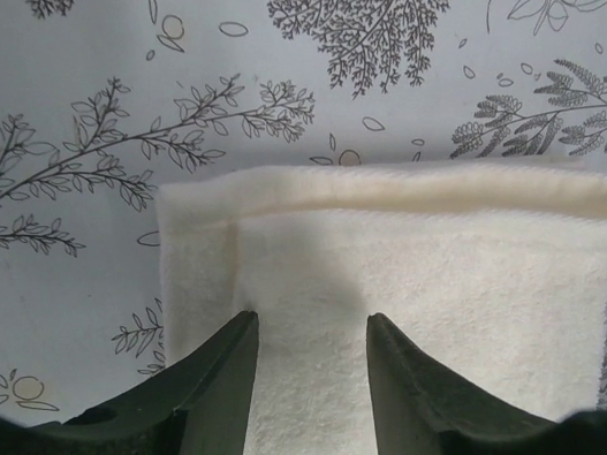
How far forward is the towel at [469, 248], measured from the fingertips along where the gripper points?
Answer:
roughly 3.4 centimeters
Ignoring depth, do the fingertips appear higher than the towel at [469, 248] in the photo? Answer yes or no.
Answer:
no
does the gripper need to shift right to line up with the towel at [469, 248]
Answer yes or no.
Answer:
yes
